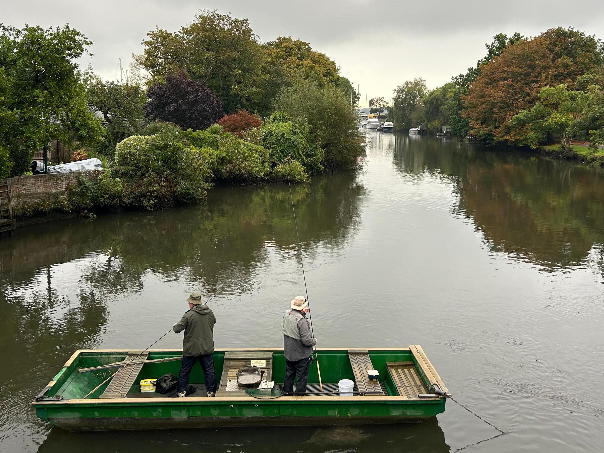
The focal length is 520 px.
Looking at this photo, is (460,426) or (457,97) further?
(457,97)

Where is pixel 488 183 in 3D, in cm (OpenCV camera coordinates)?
(1218, -282, 3381)

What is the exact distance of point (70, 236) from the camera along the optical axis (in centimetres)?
1961

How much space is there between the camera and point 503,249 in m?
17.7

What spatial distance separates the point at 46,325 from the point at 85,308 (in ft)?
3.76

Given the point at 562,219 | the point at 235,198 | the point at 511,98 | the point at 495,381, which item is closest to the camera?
the point at 495,381

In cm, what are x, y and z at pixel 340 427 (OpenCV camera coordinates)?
(58, 304, 780)

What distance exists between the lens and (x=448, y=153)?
55.6m

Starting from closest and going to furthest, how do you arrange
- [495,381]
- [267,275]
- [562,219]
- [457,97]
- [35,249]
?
[495,381] → [267,275] → [35,249] → [562,219] → [457,97]

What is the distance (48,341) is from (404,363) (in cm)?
730

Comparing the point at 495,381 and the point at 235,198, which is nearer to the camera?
the point at 495,381

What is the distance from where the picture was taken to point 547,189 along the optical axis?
30.7 m

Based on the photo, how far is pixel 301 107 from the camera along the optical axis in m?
38.7

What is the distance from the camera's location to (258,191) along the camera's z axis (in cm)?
3046

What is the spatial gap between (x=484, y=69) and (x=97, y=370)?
58.9m

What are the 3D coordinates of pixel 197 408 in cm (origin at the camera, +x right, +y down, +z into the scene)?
(-151, 261, 742)

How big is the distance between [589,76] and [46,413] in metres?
53.2

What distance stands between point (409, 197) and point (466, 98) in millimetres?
39066

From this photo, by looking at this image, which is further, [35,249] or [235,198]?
[235,198]

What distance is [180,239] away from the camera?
19209 millimetres

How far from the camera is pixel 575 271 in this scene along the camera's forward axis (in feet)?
50.0

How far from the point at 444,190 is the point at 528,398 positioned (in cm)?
2330

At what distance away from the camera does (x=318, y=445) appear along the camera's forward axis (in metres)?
7.46
